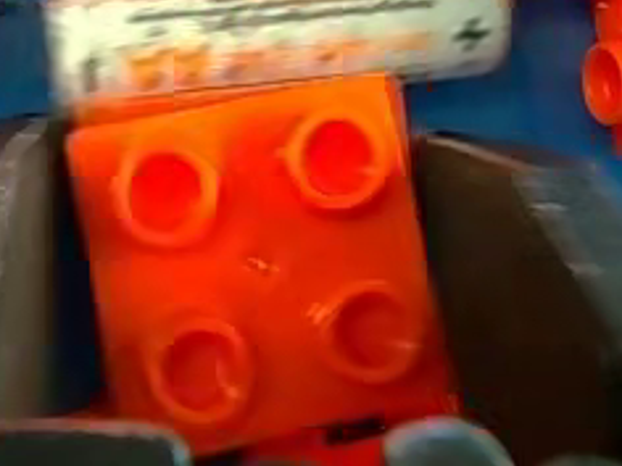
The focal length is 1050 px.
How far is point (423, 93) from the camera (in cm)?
11.5
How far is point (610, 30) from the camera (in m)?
0.12
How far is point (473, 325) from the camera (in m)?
0.09
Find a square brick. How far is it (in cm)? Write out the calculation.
Position in the image: (254, 254)
Edge pixels: (231, 91), (288, 439)
Span in pixels = √((288 - 231)² + (439 - 91)²) = 353 px
Physical span ≈ 3.3 cm
Depth = focal length · physical span / span in pixels = 1050 · 3.3 / 353 = 9.8 cm
